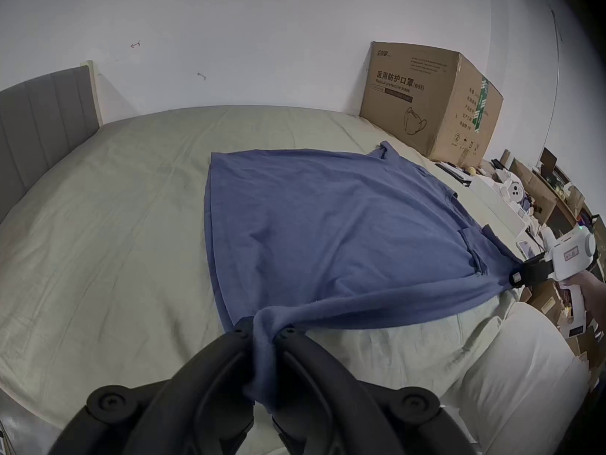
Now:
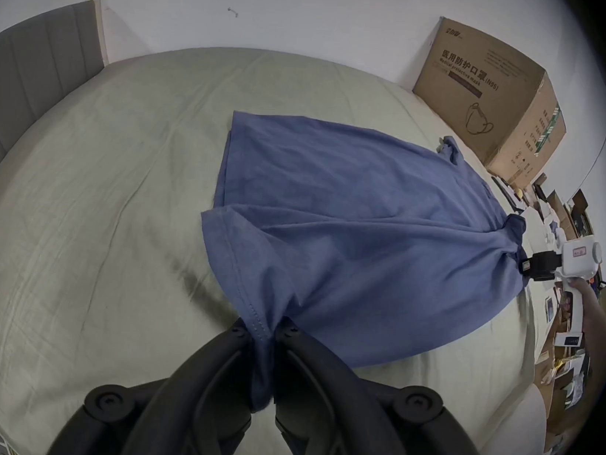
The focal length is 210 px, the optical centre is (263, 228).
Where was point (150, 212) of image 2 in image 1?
[168, 206]
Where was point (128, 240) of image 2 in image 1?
[156, 219]
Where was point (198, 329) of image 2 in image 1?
[201, 251]
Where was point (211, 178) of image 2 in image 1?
[202, 187]
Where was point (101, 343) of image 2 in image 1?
[139, 269]
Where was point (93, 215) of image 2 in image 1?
[129, 212]
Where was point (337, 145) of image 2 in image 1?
[280, 162]
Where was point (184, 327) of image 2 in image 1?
[193, 251]
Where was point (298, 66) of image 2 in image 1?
[256, 115]
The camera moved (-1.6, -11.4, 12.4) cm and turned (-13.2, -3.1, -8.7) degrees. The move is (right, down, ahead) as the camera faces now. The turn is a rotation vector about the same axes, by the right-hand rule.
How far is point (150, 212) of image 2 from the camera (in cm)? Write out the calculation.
Same point in image 1: (168, 206)
Lens distortion: too large to triangulate
Depth by eye: about 18.1 cm
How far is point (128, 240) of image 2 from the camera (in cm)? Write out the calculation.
Same point in image 1: (156, 219)
Lens distortion: too large to triangulate
Depth by eye: about 16.3 cm
